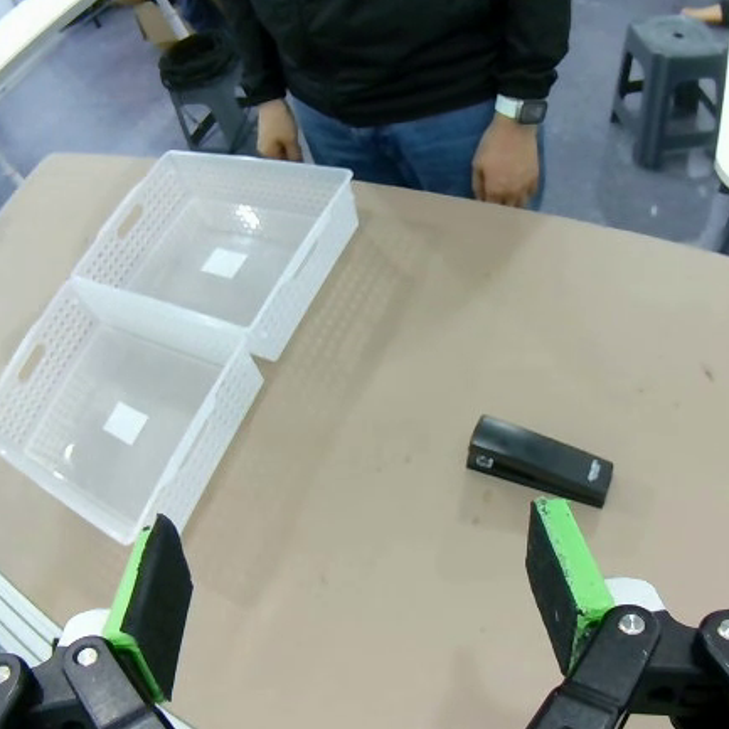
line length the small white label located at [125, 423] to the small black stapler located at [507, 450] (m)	0.40
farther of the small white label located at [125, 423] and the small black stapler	small white label
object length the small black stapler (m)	0.11
